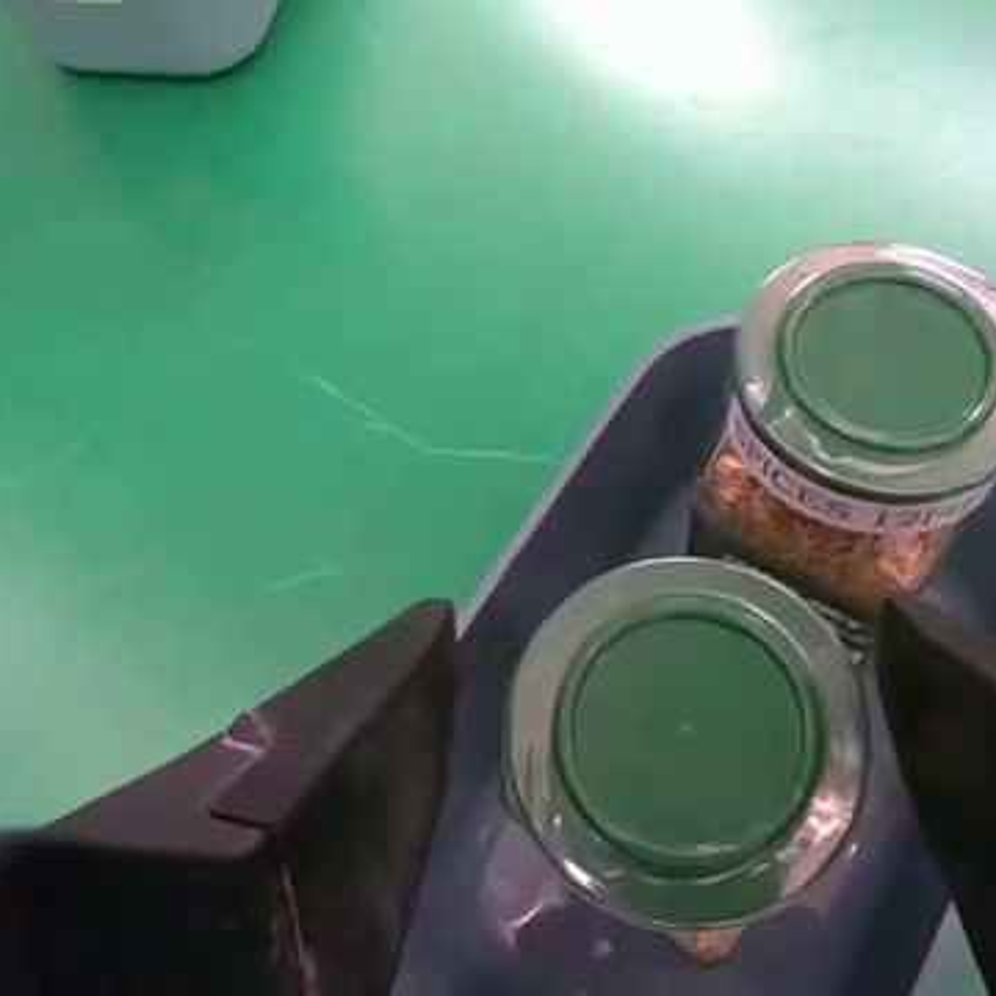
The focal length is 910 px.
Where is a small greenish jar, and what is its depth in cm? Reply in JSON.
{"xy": [684, 734], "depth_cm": 11.4}
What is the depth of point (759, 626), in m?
0.119
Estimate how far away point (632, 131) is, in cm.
31.3
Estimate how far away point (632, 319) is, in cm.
27.7
